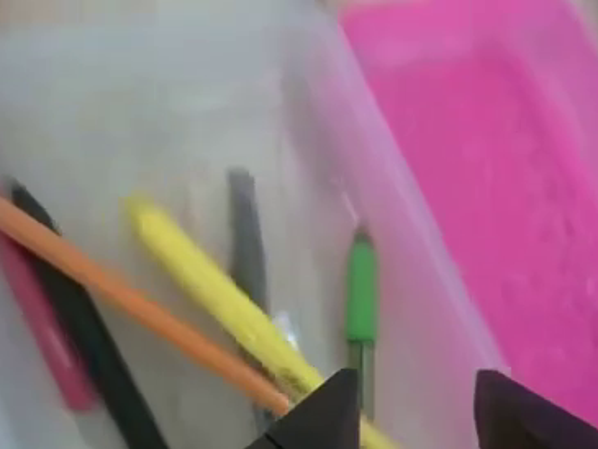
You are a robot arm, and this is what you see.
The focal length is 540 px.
[request] If the orange pencil at (123, 295) is towed to the right on screen, is it being pulled toward the green pen at (362, 303)?
1) yes
2) no
[reply] 1) yes
[request] If a robot correctly reported which side of the green pen at (362, 303) the yellow pencil at (228, 295) is on, what did it report, right or left?
1) right
2) left
[reply] 2) left
[request] To carry something from the yellow pencil at (228, 295) over to the red pen at (46, 325), which direction in the camera image does the arm travel, right or left?
1) right
2) left
[reply] 2) left
[request] Suppose the red pen at (46, 325) was the goal and the gripper had been traveling to the left as the camera sees it. Has it stopped short or overshot?
1) stopped short
2) overshot
[reply] 1) stopped short
[request] Right or left: which direction should I push the orange pencil at (123, 295) to close its gap with the photo's centre line?
1) left
2) right
[reply] 2) right
